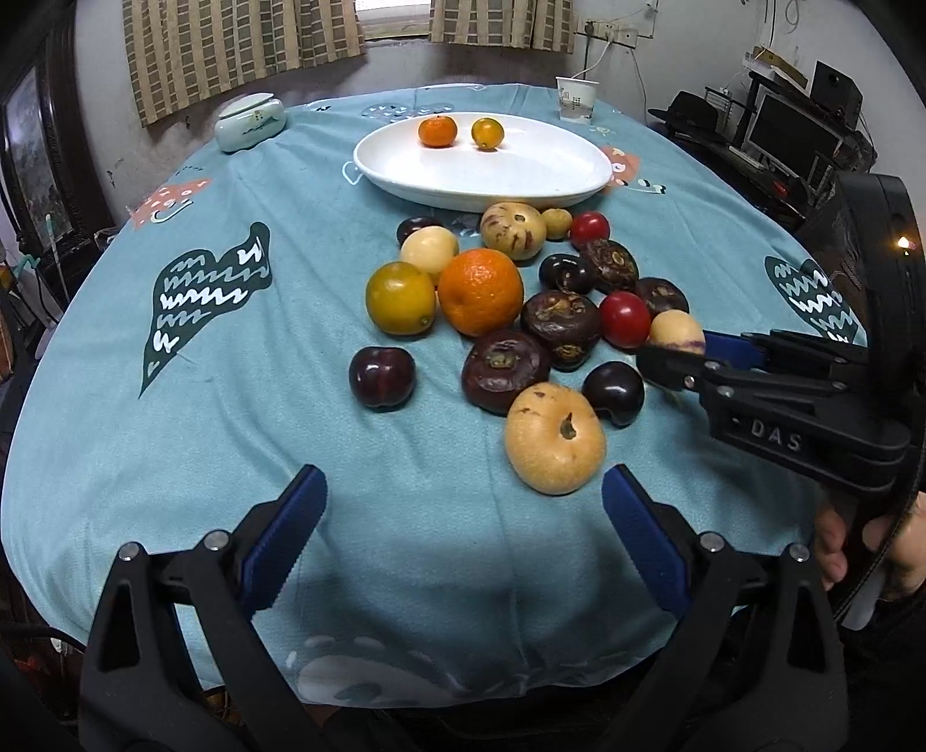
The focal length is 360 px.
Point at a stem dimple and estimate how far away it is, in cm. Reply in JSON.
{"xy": [568, 428], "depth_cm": 13.6}
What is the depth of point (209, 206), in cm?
30.7
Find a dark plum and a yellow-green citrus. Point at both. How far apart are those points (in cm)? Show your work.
Dark plum: pixel (382, 378), depth ~ 15.8 cm
Yellow-green citrus: pixel (401, 297), depth ~ 17.5 cm
Difference in the image plane ~ 4.0 cm
Depth difference = 17.5 - 15.8 = 1.7 cm
Total distance = sqrt(difference in the image plane**2 + depth difference**2) = sqrt(4.0**2 + 1.7**2) = 4.3 cm
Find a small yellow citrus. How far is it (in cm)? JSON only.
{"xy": [488, 133], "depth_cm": 33.1}
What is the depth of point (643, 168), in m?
0.337
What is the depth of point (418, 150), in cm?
34.6
